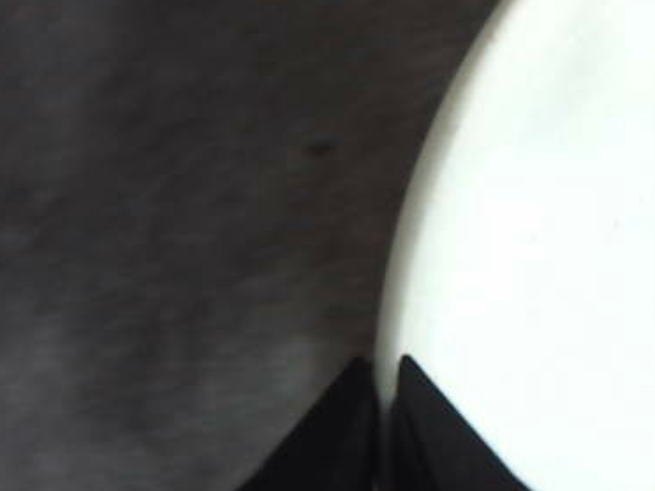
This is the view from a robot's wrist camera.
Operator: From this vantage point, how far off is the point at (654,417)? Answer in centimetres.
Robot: ~17 centimetres
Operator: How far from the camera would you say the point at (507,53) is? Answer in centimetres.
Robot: ~14 centimetres
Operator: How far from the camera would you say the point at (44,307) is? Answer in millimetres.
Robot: ~134 millimetres
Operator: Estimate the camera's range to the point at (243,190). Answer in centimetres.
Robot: ~14 centimetres
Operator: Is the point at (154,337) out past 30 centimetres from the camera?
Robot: nope
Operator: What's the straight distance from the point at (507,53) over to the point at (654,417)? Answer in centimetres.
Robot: ~9 centimetres
